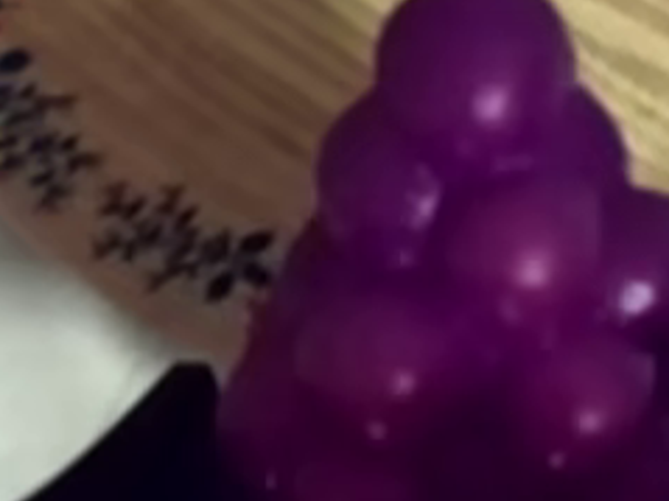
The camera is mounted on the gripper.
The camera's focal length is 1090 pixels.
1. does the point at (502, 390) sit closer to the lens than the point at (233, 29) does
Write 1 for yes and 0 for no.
1
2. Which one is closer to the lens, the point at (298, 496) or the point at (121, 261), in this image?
The point at (298, 496).
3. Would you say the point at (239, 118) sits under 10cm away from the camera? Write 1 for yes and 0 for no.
0
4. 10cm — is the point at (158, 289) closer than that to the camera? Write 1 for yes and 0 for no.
0
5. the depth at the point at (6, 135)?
Around 22.6cm.
